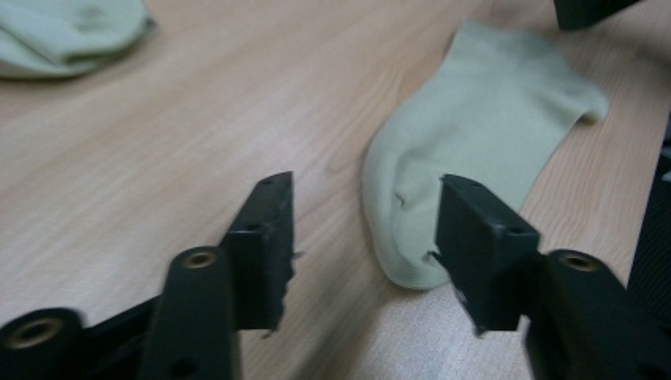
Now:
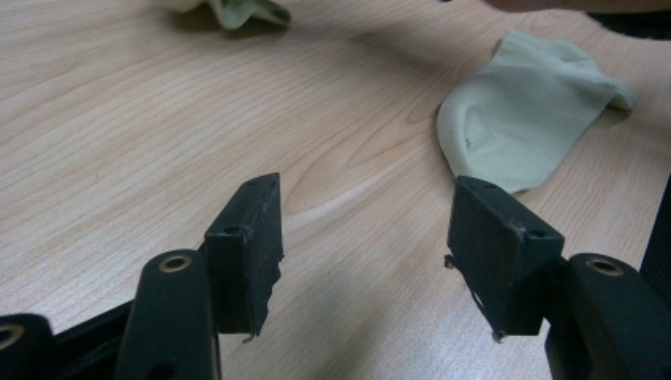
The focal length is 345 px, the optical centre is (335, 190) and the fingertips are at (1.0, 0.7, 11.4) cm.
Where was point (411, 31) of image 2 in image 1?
[341, 30]
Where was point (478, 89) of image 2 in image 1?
[417, 122]
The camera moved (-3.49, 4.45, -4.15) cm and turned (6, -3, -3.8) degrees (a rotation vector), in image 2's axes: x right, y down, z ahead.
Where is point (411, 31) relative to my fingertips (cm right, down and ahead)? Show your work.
Match in image 1: (341, 30)
Lens distortion: small
Without the rotation = (341, 30) rotated by (-6, 3, 3.8) degrees = (368, 73)
Disparity in x = 368 - 411 = -43 px
Pixels from centre = 368 - 335 = 33 px
Depth = (focal length * move right - pixels from centre * move ahead) / disparity = (345 * (-3.49) - 33 * (-4.15)) / (-43) = (-1204.05 - (-136.95)) / (-43) = -1067.1 / (-43) = 24.8 cm
Right of the camera = (x - centre x) * depth / focal length = (411 - 335) * 24.8 / 345 = 5.5 cm
Down from the camera = (y - centre y) * depth / focal length = (31 - 190) * 24.8 / 345 = -11.4 cm
From the fingertips = (right, down, depth) - fingertips = (5.5, -11.4, 24.8) - (1.0, 0.7, 11.4) = (4.5, -12.1, 13.4) cm
Would the fingertips close on that exact spot? no
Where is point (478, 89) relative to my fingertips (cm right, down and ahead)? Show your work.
Match in image 1: (417, 122)
Lens distortion: small
Without the rotation = (417, 122) rotated by (-6, 3, 3.8) degrees = (438, 164)
Disparity in y = 164 - 89 = 75 px
Pixels from centre = 164 - 190 = -26 px
Depth = (focal length * move down - pixels from centre * move ahead) / disparity = (345 * 4.45 - (-26) * (-4.15)) / 75 = (1535.25 - 107.9) / 75 = 1427.35 / 75 = 19.0 cm
Right of the camera = (x - centre x) * depth / focal length = (478 - 335) * 19.0 / 345 = 7.9 cm
Down from the camera = (y - centre y) * depth / focal length = (89 - 190) * 19.0 / 345 = -5.6 cm
From the fingertips = (right, down, depth) - fingertips = (7.9, -5.6, 19.0) - (1.0, 0.7, 11.4) = (6.9, -6.3, 7.6) cm
Would the fingertips close on that exact spot? no
